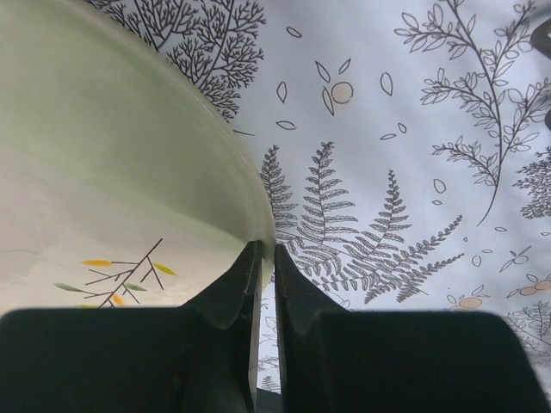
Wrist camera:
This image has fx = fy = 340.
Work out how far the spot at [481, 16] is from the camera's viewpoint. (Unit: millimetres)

92

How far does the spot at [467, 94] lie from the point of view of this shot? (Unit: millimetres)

108

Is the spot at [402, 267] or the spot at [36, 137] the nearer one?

spot at [36, 137]

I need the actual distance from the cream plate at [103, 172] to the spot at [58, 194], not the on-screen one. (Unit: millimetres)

26

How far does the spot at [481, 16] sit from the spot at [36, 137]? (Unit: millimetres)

146

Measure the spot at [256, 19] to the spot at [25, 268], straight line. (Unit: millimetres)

173

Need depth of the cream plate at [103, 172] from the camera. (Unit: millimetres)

128

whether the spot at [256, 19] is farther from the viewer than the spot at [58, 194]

Nope

